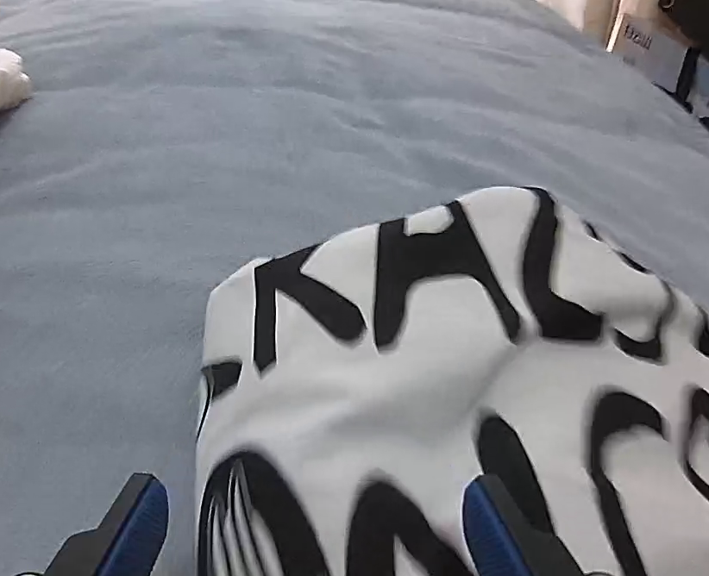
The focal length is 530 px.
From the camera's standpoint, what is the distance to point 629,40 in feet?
3.91

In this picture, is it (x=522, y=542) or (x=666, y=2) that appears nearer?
(x=522, y=542)

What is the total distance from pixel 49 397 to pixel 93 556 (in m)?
0.17

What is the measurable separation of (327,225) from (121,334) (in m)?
0.14

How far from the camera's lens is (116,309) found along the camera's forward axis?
255 mm

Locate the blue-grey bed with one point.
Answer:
[176, 135]

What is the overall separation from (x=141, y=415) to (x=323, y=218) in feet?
0.56

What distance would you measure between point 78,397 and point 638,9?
1516mm

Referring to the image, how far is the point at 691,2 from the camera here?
97.0 centimetres

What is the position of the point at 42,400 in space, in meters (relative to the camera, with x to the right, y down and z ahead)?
(-0.143, 0.049, 0.209)

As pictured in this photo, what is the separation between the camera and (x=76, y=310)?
0.823 feet

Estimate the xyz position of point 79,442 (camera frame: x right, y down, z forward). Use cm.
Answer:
(-11.7, 6.4, 19.8)

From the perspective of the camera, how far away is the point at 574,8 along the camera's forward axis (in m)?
1.19

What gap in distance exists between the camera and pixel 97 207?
1.042 ft

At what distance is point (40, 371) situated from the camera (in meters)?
0.22

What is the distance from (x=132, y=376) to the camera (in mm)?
228
